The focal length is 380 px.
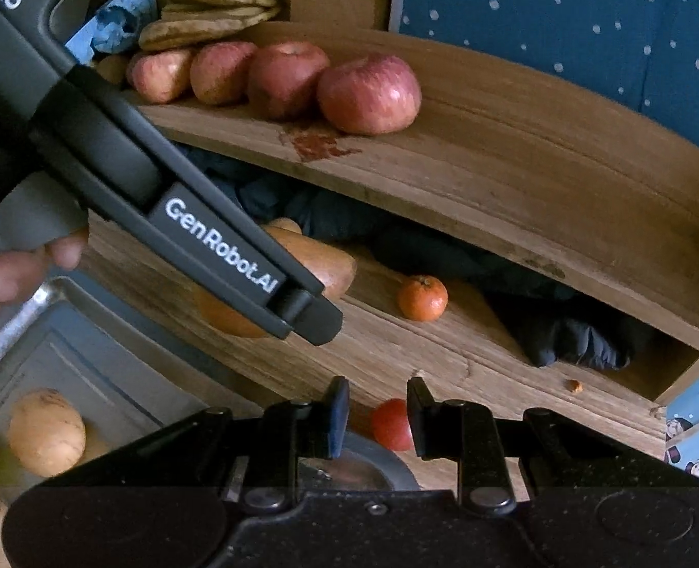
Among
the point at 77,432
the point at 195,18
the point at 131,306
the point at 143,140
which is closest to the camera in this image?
the point at 143,140

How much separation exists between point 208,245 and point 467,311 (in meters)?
0.189

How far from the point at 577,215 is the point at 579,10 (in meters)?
0.141

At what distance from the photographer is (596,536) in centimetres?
3.8

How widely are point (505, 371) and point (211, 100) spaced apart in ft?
0.993

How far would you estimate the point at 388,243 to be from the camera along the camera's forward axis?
0.247 metres

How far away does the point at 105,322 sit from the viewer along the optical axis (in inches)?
8.22

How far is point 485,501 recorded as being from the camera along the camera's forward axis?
52mm

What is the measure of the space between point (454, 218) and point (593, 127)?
129 millimetres

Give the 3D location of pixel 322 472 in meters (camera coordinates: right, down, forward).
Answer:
(-0.014, 0.086, 0.160)

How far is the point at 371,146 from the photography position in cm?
24.3

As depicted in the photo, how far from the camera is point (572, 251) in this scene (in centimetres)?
17.8

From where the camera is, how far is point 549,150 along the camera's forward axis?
23.1 centimetres

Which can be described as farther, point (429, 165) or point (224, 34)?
point (224, 34)

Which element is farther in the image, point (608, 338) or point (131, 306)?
point (131, 306)

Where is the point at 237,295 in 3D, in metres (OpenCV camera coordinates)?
(-0.026, 0.003, 0.088)

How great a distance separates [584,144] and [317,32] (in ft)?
0.732

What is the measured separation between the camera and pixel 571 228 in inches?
7.51

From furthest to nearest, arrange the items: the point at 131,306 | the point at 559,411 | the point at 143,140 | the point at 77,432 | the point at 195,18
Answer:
the point at 195,18 → the point at 131,306 → the point at 559,411 → the point at 77,432 → the point at 143,140

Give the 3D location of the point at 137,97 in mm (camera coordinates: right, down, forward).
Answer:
(-231, -199, 331)

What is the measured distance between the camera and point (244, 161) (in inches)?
9.93

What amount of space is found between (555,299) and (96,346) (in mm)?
280
